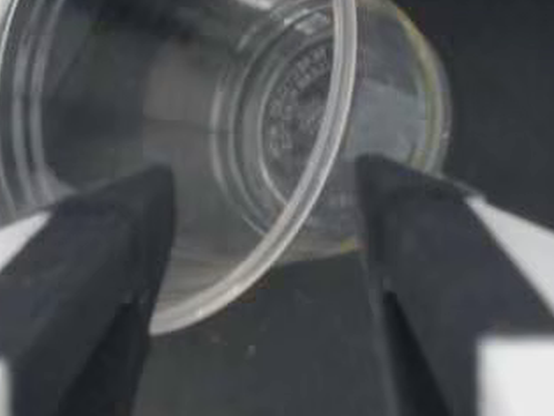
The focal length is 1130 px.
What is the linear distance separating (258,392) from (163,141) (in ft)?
0.196

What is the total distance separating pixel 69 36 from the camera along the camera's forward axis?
9.01 inches

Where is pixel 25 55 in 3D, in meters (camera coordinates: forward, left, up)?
(0.223, 0.050, 0.031)

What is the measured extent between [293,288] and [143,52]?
0.062 meters

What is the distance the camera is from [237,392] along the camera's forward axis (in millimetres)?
255

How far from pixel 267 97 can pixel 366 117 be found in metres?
0.038

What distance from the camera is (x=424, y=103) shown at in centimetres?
23.2

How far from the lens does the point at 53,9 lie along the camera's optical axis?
22.5 cm

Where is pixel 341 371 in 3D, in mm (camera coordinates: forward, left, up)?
(240, -14, -35)

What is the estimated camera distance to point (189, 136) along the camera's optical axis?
25.2 cm

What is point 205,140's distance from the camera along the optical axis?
0.834 feet

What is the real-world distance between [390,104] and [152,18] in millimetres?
55

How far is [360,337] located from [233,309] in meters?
0.034

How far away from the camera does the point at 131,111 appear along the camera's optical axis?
24.2cm

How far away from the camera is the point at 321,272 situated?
0.246 metres

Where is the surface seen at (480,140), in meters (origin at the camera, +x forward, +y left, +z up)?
(0.228, -0.041, 0.014)

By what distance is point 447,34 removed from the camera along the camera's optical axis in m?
0.235

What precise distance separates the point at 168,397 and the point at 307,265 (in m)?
0.049
